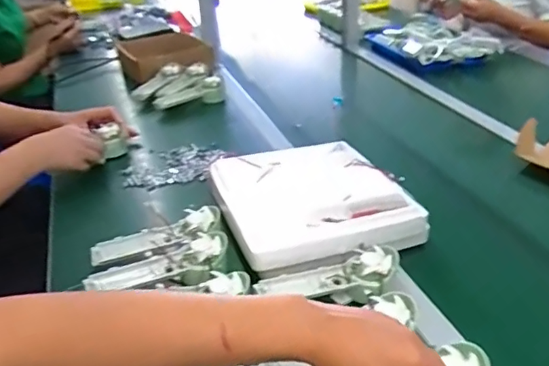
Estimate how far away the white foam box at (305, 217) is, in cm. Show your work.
Endpoints: (239, 249), (428, 212)
Physical size ≈ 28.1 cm
Size in pixels = sqrt((428 - 239)^2 + (249 - 212)^2) = 193 px
Focal length ≈ 520 px
Distance from the camera = focal length * physical size / size in pixels = 520 * 28.1 / 193 = 75.7 cm
